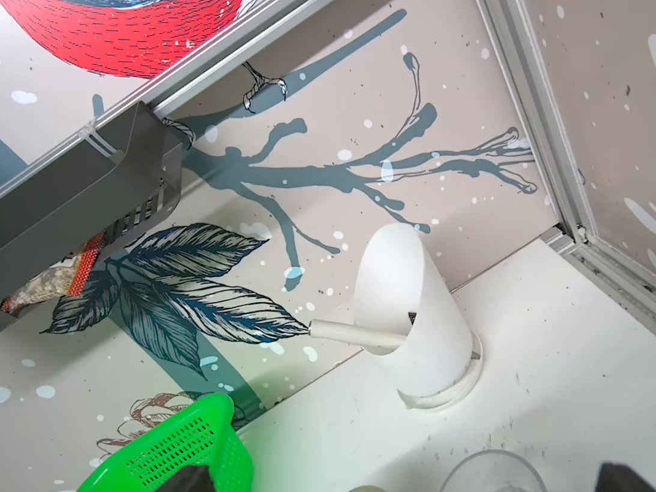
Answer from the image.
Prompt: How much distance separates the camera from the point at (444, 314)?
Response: The point at (444, 314) sits about 412 mm away.

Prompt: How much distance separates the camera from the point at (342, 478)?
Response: The point at (342, 478) sits about 469 mm away.

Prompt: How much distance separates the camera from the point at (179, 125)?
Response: The point at (179, 125) sits about 553 mm away.

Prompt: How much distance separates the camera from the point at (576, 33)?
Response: The point at (576, 33) sits about 369 mm away.

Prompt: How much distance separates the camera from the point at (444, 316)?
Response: The point at (444, 316) sits about 410 mm away.

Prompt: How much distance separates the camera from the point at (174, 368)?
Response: The point at (174, 368) sits about 689 mm away.

